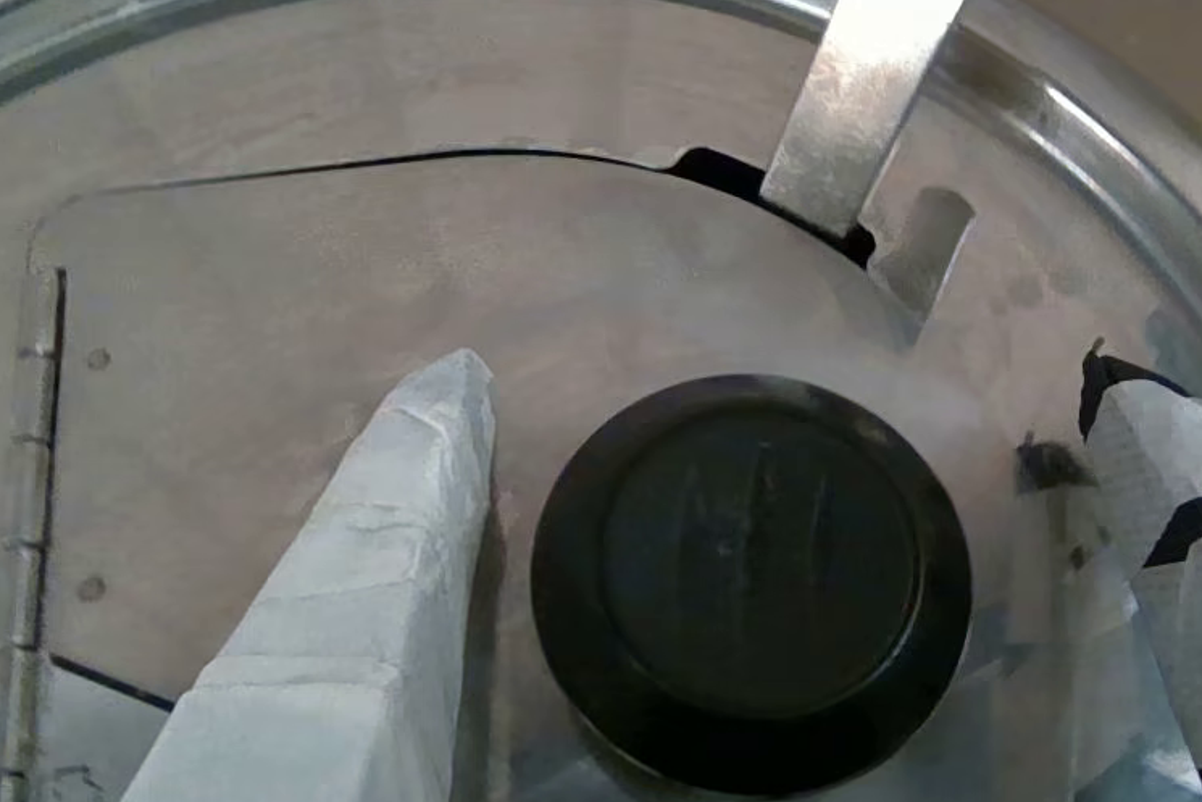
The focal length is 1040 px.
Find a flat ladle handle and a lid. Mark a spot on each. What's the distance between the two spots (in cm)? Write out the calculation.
Flat ladle handle: pixel (893, 31), depth ~ 13.2 cm
Lid: pixel (287, 289), depth ~ 13.1 cm
Gap across the image ~ 8.4 cm
Depth gap = 13.2 - 13.1 = 0.1 cm
Total distance = sqrt(gap across the image**2 + depth gap**2) = sqrt(8.4**2 + 0.1**2) = 8.4 cm
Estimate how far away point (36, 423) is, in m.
0.121
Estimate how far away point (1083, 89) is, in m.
0.158
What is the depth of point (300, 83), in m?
0.145
